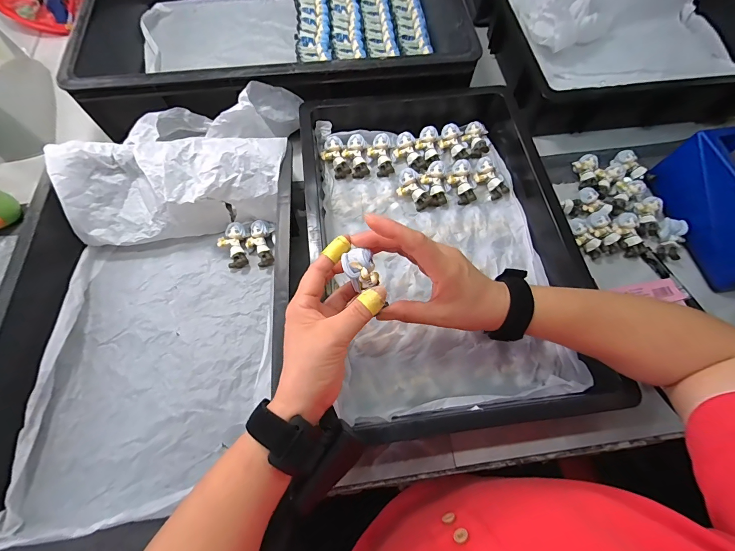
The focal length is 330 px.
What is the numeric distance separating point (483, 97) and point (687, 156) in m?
0.275

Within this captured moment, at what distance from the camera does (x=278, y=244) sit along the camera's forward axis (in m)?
0.373

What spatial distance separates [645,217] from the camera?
455 mm

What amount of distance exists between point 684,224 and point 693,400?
273mm

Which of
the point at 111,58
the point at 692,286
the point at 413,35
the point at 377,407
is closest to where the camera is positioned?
the point at 377,407

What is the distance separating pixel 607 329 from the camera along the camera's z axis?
0.287 m

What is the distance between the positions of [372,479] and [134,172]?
1.553 feet

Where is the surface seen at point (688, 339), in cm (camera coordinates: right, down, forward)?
(26.1, 5.2, 26.8)

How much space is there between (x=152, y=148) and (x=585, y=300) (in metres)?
0.514

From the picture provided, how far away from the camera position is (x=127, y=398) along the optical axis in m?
0.388

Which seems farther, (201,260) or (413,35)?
(413,35)

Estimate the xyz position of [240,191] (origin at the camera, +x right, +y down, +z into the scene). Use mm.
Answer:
(-158, -104, 409)

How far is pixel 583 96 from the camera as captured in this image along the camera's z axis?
1.572 feet

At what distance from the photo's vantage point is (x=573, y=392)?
341 mm

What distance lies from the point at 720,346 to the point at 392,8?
722mm

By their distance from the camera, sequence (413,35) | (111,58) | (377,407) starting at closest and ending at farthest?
(377,407), (111,58), (413,35)

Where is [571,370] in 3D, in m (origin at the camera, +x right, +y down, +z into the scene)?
(0.228, 0.106, 0.369)

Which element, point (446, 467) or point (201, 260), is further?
point (201, 260)

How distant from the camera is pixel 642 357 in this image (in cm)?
28.4

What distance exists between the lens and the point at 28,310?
362mm

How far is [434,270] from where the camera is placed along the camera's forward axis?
0.878 ft

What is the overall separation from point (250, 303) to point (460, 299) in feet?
0.900

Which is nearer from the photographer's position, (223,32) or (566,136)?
(566,136)
